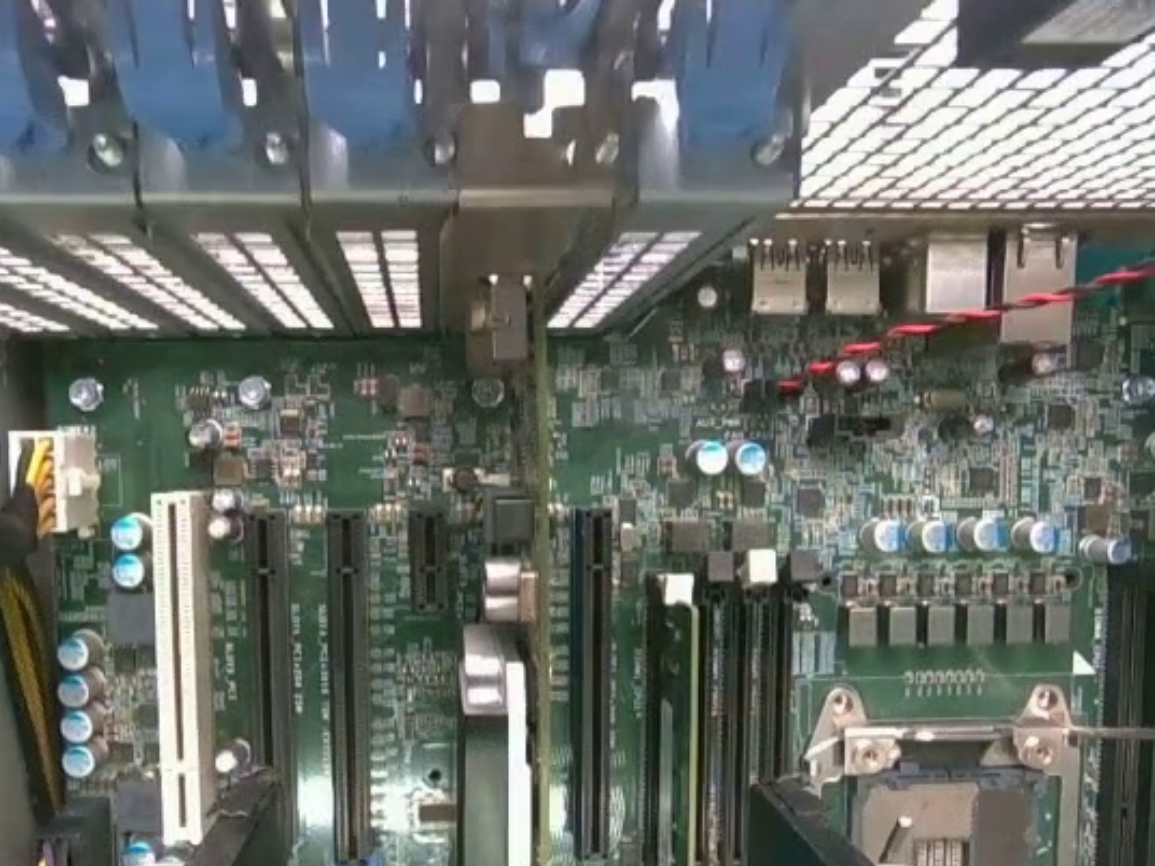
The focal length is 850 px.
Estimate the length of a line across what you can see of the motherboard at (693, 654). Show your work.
True size ≈ 27.0 cm
Endpoints: (62, 667), (1103, 647)
Size in pixels = √((1103 - 62)² + (667 - 647)²) = 1041 px
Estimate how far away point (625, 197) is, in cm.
10.8
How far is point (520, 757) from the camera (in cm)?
14.4
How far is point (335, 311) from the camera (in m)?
0.18
